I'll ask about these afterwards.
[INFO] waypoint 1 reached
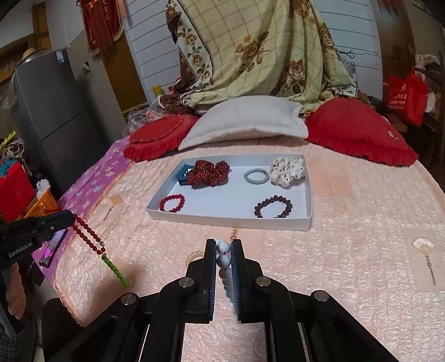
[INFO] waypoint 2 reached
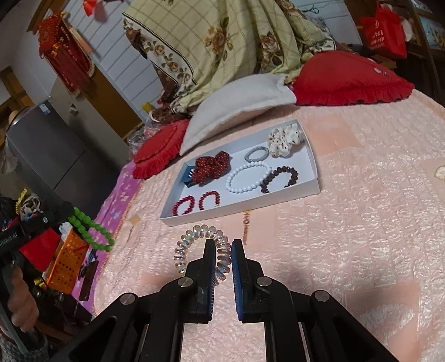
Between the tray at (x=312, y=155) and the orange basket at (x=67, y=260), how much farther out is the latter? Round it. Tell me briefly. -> Roughly 0.22 metres farther from the camera.
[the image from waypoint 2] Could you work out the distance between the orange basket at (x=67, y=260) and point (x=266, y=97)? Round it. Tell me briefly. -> I get 0.93 metres.
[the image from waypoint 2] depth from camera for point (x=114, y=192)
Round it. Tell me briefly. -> About 0.88 metres from the camera.
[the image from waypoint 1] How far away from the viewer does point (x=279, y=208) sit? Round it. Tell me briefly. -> Looks like 0.34 metres.
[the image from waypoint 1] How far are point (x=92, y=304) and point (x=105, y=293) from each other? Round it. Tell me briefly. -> About 0.04 metres apart.
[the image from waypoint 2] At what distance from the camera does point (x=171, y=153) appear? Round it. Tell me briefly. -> Approximately 0.65 metres.
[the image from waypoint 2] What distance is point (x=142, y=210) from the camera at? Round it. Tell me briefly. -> Point (x=142, y=210) sits about 0.54 metres away.
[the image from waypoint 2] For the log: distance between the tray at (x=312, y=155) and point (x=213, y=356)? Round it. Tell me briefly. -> ~0.34 metres
